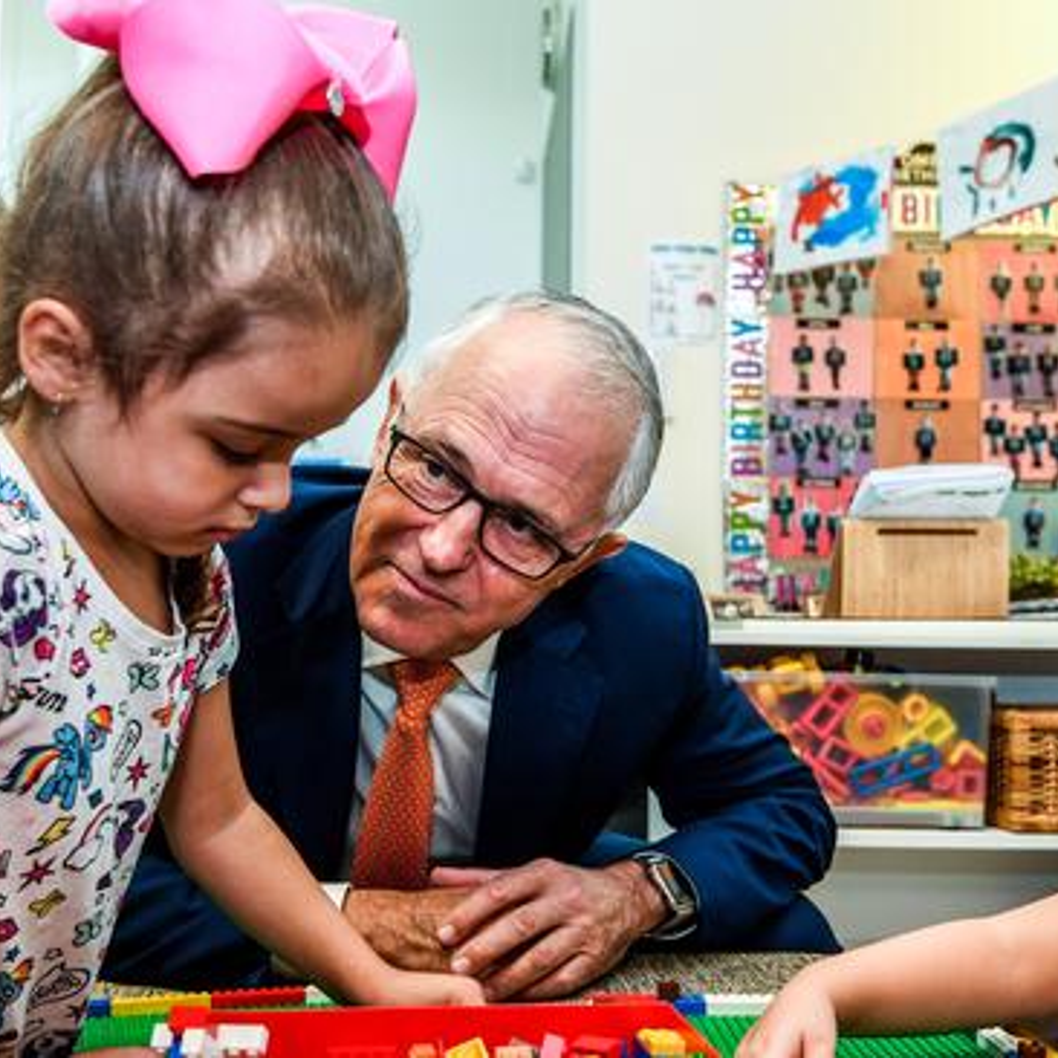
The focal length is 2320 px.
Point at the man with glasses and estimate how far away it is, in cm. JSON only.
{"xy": [495, 689], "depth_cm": 172.3}
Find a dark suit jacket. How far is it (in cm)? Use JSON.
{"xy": [542, 753], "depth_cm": 171.2}
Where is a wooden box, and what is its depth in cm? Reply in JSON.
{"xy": [920, 570], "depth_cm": 248.8}
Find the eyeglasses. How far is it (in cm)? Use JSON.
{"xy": [492, 521], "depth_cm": 163.7}
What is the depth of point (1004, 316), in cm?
304.3
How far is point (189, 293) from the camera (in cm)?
125.3
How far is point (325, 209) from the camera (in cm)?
127.9
